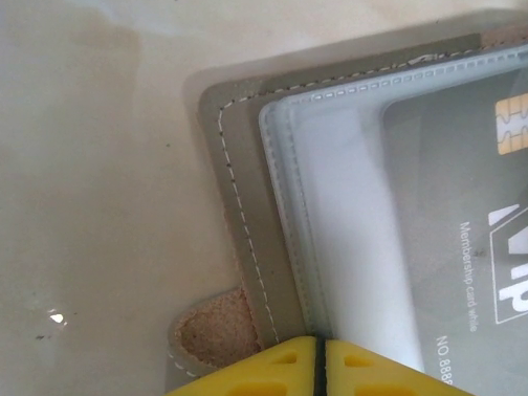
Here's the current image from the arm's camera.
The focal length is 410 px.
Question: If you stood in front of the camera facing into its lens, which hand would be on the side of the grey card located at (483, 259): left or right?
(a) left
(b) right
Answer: (a)

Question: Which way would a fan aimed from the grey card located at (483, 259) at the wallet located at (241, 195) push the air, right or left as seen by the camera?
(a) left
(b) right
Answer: (a)

